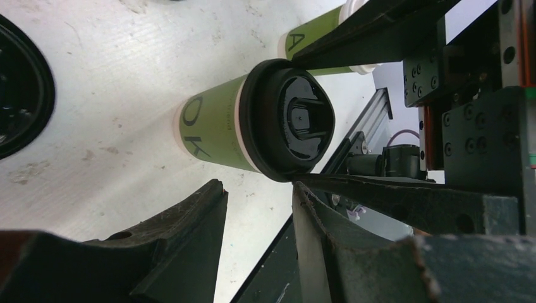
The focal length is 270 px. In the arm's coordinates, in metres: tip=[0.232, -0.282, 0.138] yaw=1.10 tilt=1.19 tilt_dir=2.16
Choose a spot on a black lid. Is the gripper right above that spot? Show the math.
Black lid: pixel (26, 81)
Spot straight below the gripper: (144, 179)
Gap right in the image: about -0.082 m
Gap up in the image: about 0.060 m
Image right, in the arm's axes = (cos(yaw), sin(yaw)) = (cos(1.10), sin(1.10)) = (0.454, 0.891)
Image up, in the arm's axes = (-sin(yaw), cos(yaw)) = (-0.891, 0.454)
Move = gap right * image right + gap up * image up = -0.082 * (0.454, 0.891) + 0.060 * (-0.891, 0.454) = (-0.091, -0.046) m
New position = tip + move = (0.232, -0.282) + (-0.091, -0.046) = (0.141, -0.328) m
Distance to move = sqrt((-0.091)^2 + (-0.046)^2) = 0.102 m
Lined up (within 0.02 m)? 0.102 >= 0.02, so no
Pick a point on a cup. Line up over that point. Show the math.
Cup: pixel (253, 125)
Spot straight below the gripper: (144, 179)
Gap right in the image: about 0.015 m
Gap up in the image: about 0.037 m
Image right, in the arm's axes = (cos(yaw), sin(yaw)) = (cos(1.10), sin(1.10)) = (0.454, 0.891)
Image up, in the arm's axes = (-sin(yaw), cos(yaw)) = (-0.891, 0.454)
Move = gap right * image right + gap up * image up = 0.015 * (0.454, 0.891) + 0.037 * (-0.891, 0.454) = (-0.026, 0.030) m
New position = tip + move = (0.232, -0.282) + (-0.026, 0.030) = (0.206, -0.252) m
Distance to move = sqrt((-0.026)^2 + 0.030^2) = 0.040 m
Lined up before moving (within 0.02 m)? 0.040 >= 0.02, so no
